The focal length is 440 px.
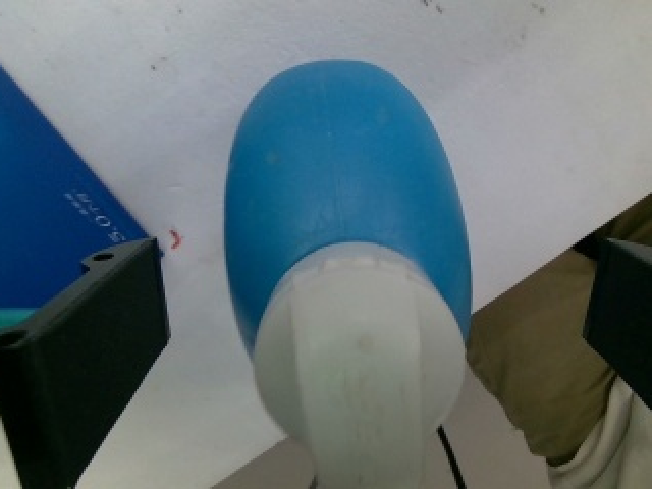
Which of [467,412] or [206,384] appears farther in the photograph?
[467,412]

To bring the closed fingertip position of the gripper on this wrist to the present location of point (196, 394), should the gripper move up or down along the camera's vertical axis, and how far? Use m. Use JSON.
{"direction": "down", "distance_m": 0.090}

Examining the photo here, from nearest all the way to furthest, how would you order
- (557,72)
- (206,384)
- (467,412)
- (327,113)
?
(327,113) → (557,72) → (206,384) → (467,412)

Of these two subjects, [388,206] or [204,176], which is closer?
[388,206]

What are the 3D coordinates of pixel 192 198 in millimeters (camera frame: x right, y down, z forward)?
(-75, -26, 253)

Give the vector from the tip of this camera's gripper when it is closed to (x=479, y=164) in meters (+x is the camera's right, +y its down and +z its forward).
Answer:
(0.074, -0.053, 0.132)

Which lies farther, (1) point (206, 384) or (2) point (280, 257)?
(1) point (206, 384)

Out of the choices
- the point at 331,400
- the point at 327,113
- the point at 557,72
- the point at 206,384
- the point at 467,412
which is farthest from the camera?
the point at 467,412

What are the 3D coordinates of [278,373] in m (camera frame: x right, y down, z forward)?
(-0.007, 0.019, 0.064)

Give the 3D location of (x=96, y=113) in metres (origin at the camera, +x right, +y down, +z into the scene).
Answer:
(-0.123, -0.071, 0.240)

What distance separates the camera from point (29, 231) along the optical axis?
195mm

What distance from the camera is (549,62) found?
231 millimetres

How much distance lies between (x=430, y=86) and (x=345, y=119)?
16.9 cm

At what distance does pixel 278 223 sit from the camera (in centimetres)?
8.1

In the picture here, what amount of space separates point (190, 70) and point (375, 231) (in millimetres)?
196

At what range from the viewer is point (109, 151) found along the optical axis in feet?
0.806

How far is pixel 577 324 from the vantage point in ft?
1.322

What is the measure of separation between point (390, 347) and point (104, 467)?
327 millimetres

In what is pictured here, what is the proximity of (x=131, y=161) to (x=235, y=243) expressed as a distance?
18.8 centimetres

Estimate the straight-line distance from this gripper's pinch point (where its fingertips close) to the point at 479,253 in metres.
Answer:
0.167

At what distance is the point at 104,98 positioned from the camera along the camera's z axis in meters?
0.238

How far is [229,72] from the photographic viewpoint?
23.4 cm

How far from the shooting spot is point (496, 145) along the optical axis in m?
0.243

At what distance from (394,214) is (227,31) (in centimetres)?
19.2

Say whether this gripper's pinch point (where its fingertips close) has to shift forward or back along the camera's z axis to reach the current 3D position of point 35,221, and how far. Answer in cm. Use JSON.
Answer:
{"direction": "forward", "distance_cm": 8.4}

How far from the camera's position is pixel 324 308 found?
62 millimetres
